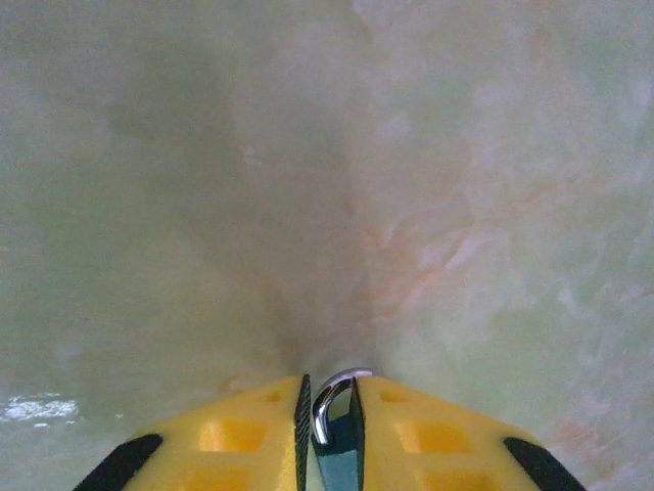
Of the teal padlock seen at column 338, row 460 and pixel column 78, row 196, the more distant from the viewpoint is the teal padlock seen at column 338, row 460.
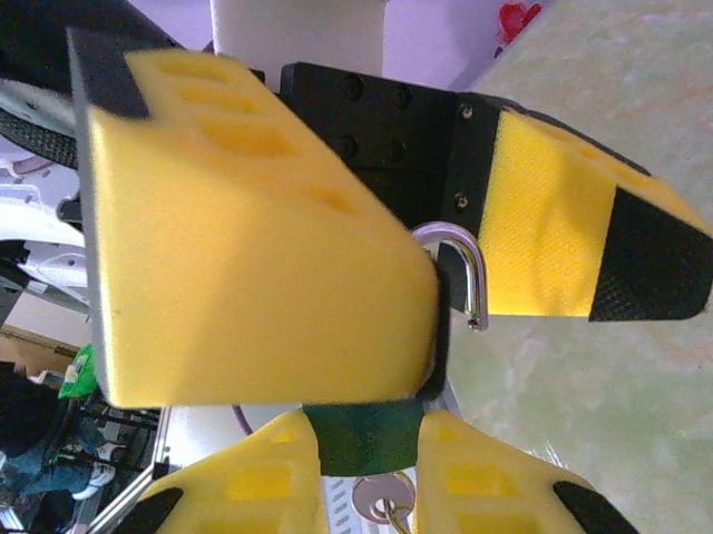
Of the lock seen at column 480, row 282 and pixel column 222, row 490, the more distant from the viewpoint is the lock seen at column 480, row 282.
